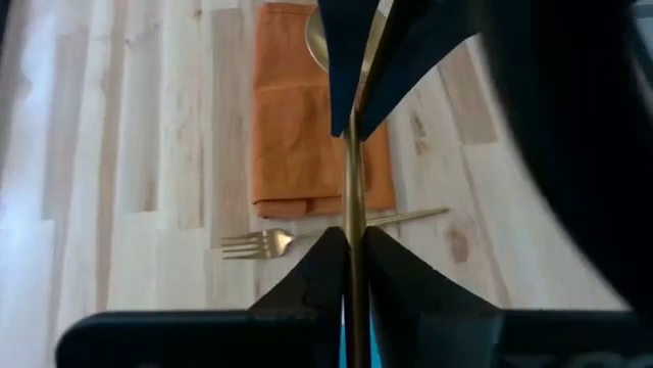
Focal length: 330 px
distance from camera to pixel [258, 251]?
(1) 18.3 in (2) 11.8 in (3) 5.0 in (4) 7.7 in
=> (2)
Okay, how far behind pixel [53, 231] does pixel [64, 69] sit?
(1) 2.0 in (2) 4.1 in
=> (1)
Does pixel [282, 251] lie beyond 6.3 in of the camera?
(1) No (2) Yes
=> (2)
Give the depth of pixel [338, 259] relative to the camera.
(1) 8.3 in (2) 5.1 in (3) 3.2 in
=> (3)
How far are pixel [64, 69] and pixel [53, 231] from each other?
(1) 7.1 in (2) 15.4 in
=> (1)
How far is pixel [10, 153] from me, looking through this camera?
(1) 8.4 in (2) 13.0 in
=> (2)
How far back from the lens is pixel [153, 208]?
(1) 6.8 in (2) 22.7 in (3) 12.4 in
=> (3)
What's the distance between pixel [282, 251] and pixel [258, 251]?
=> 0.8 in
